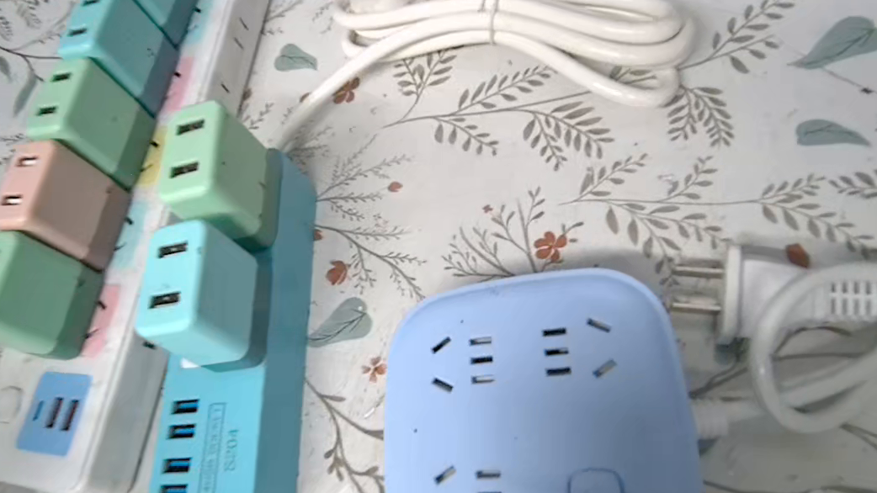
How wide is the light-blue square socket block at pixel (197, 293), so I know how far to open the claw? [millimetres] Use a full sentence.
The light-blue square socket block at pixel (197, 293) measures 39 mm across.
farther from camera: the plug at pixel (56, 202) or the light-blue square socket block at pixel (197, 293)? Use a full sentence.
Of the plug at pixel (56, 202) and the light-blue square socket block at pixel (197, 293), the one sitting further away is the plug.
